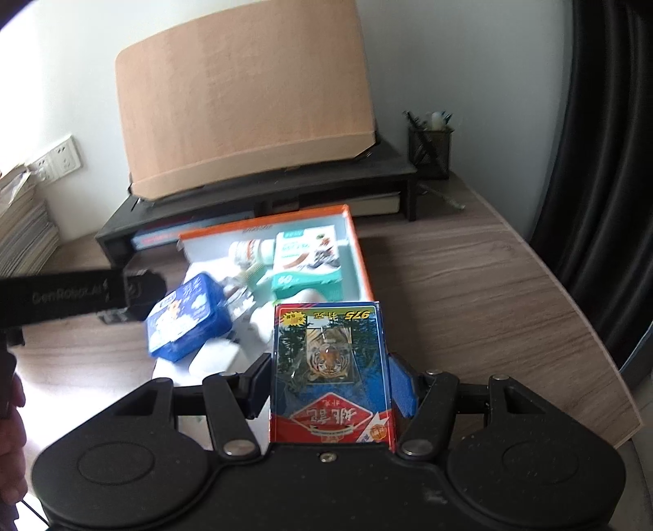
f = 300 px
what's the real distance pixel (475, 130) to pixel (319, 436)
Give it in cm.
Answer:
65.6 cm
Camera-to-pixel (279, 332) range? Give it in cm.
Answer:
I'd estimate 14.1 cm.
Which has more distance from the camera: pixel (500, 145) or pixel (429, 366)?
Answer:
Pixel (500, 145), I'd say.
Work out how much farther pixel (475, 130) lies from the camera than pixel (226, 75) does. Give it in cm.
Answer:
19.2 cm behind.
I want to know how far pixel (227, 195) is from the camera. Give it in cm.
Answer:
About 38.3 cm.
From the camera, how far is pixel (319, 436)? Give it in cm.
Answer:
Pixel (319, 436) sits about 11.0 cm away.
